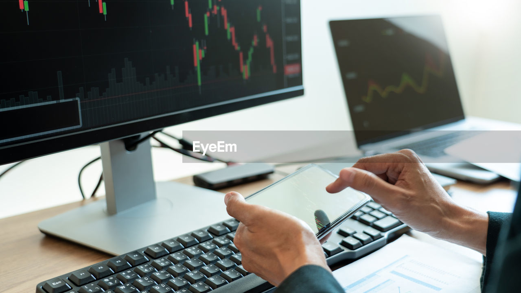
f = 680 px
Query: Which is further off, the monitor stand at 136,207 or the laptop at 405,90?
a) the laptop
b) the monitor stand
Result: a)
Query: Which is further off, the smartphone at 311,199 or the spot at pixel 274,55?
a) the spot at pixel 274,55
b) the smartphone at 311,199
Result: a)
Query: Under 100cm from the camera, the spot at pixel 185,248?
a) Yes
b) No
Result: a)
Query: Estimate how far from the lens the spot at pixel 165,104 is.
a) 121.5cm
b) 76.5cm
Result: b)
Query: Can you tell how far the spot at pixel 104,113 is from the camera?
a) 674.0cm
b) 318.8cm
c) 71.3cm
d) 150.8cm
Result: c)
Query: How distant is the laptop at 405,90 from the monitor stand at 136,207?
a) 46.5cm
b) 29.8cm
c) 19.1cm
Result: a)
